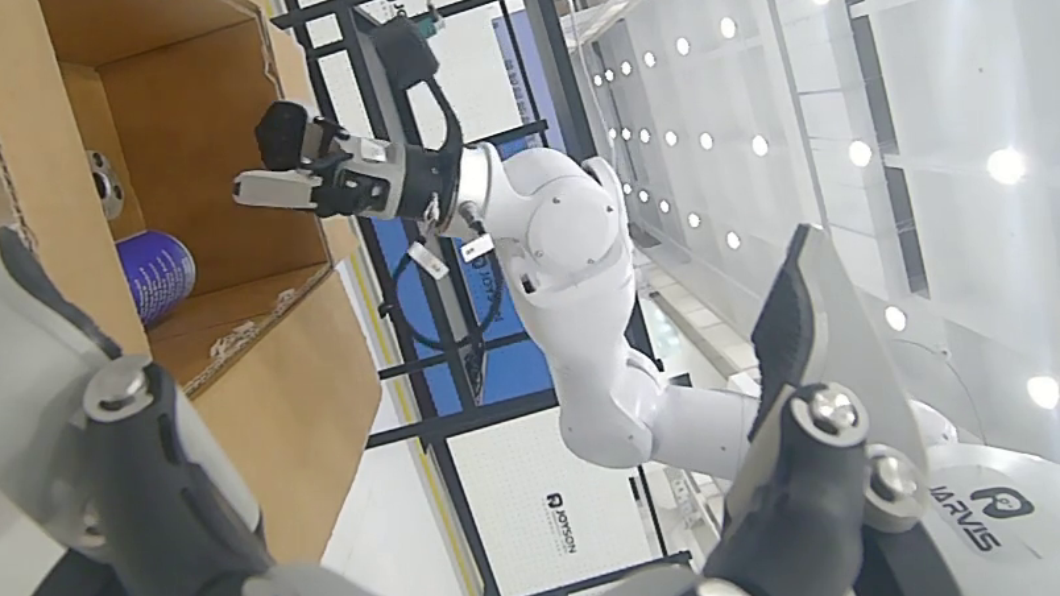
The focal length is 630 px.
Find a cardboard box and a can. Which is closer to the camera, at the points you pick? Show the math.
Cardboard box: pixel (82, 4), depth ~ 40.2 cm
Can: pixel (158, 265), depth ~ 44.4 cm
Comparison: 40.2 < 44.4
Closer: cardboard box
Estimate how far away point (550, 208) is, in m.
0.47
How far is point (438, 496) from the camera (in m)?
3.60
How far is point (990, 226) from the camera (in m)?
3.46
